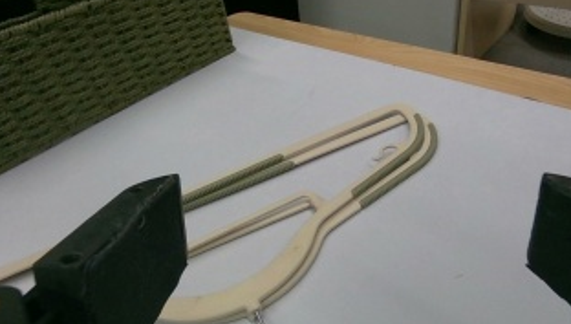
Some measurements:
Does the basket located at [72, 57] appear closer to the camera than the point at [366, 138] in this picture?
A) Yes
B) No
B)
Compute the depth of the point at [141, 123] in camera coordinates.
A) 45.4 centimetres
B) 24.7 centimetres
A)
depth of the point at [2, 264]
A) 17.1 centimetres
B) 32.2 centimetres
B)
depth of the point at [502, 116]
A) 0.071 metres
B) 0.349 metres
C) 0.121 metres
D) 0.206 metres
B)
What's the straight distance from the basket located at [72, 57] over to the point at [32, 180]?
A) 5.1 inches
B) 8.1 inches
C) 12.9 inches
A)
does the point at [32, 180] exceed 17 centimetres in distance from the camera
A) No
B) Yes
B)
